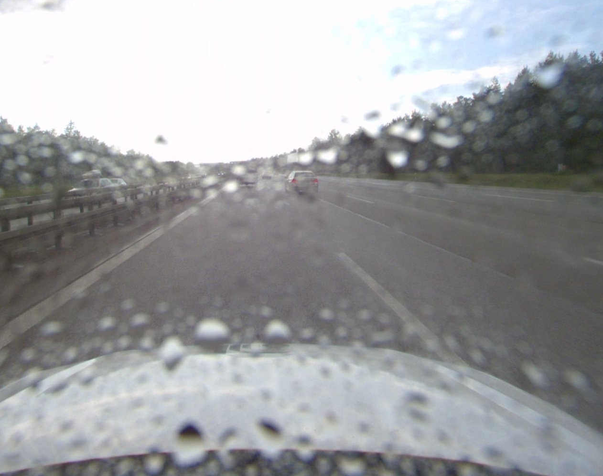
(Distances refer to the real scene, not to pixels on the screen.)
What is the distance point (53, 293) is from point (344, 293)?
3.63 meters

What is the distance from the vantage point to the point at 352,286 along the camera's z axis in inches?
250

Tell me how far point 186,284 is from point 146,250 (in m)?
2.86

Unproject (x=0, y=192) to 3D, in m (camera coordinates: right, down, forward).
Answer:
(-42.76, -6.07, 60.44)

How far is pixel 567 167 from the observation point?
42.9 metres

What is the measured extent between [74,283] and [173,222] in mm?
7544

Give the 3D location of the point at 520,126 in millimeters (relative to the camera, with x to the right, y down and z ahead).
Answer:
(26618, -14006, 59918)

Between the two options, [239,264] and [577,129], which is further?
[577,129]

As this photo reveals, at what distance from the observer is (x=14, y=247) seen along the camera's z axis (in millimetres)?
6655

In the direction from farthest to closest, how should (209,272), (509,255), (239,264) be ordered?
1. (509,255)
2. (239,264)
3. (209,272)

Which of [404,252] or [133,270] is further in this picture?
[404,252]

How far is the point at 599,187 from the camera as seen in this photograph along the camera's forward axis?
34.9 metres

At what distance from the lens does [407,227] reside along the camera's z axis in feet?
41.0

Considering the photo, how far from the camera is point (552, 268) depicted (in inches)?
296

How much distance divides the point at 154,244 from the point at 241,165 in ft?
112

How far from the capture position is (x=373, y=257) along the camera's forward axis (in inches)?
326

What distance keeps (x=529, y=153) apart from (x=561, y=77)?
9098 millimetres

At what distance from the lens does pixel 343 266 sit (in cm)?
759

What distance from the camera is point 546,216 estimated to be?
15.1 metres

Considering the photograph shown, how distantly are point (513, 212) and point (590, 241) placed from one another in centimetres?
666

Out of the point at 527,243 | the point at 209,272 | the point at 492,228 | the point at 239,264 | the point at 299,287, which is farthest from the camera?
the point at 492,228

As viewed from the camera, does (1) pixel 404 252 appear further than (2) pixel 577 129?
No

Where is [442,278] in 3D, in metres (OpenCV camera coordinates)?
(1.87, 0.51, 6.81)
